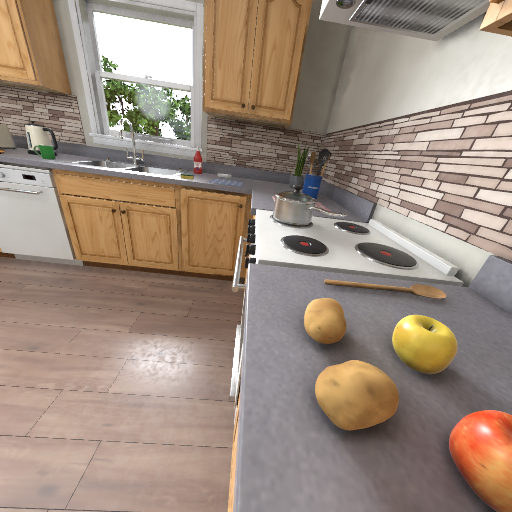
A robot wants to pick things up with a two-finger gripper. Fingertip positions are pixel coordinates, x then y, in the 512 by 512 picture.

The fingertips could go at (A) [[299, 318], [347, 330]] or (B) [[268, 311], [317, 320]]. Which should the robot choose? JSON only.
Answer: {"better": "A", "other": "finger_hits_object"}

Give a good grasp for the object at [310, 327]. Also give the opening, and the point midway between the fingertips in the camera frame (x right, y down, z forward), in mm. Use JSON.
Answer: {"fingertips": [[298, 312], [351, 335]], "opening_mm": 87, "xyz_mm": [111, 110, 348]}

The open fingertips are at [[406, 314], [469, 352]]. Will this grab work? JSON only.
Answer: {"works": false, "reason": "misses"}

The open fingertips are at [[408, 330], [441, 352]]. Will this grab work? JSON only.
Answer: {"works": false, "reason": "too_narrow"}

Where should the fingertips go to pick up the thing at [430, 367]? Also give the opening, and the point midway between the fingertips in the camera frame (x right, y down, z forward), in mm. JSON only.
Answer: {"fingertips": [[389, 323], [459, 365]], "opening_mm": 90, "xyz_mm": [247, 130, 318]}

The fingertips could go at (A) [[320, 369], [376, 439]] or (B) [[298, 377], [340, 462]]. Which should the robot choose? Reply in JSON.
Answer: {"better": "A", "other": "slips"}

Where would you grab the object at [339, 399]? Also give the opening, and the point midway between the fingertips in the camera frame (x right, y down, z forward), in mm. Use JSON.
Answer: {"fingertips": [[331, 364], [382, 438]], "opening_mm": 83, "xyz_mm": [112, 162, 245]}

